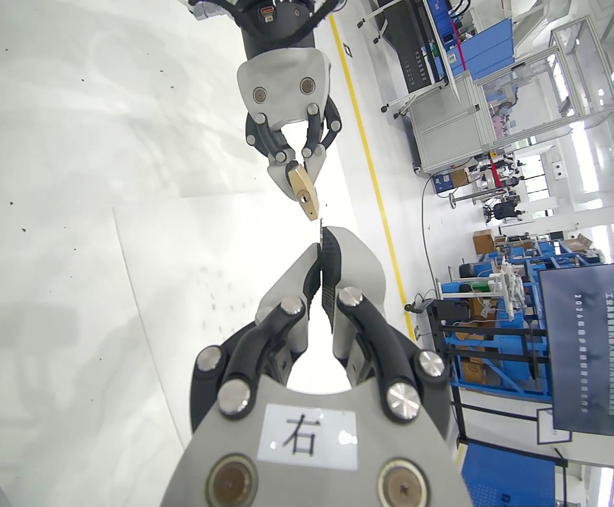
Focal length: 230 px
If you stretched a string from the padlock near <303, 191> straight to the spot at <122, 210>, how long would it be? Round it. Answer in a sentence.

The straight-line distance between the padlock near <303, 191> and the spot at <122, 210> is 0.21m.

Between the padlock near <303, 191> and the spot at <324, 324>, which is at greater depth? Answer in a sentence.

Comparing the spot at <324, 324> and the padlock near <303, 191>, the more distant object is the spot at <324, 324>.

how far away is the spot at <553, 202> from the camera in this shot
Round it. Answer in a sentence.

Measured from the camera, the spot at <553, 202> is 5.17m away.

the depth at the spot at <290, 320>? Round it. Answer in a sentence.

The z-distance from the camera to the spot at <290, 320> is 0.08m.

